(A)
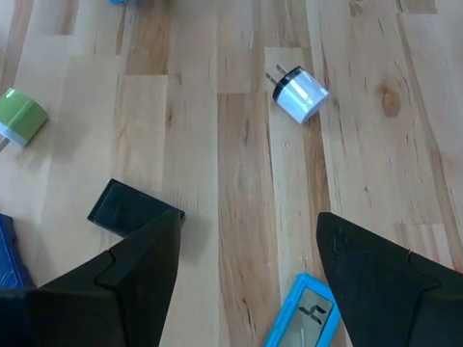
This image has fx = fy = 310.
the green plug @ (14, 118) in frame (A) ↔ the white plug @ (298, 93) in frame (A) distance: 215 millimeters
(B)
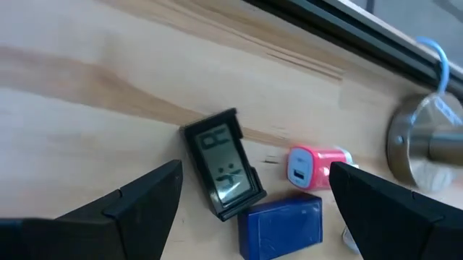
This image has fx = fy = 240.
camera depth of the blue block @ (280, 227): 156 millimeters
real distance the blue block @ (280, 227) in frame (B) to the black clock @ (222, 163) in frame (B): 60 millimeters
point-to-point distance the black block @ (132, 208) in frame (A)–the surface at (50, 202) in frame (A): 70 millimeters
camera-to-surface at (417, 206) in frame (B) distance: 64 millimeters
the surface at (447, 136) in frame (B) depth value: 208 millimeters
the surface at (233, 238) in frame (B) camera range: 160 millimeters
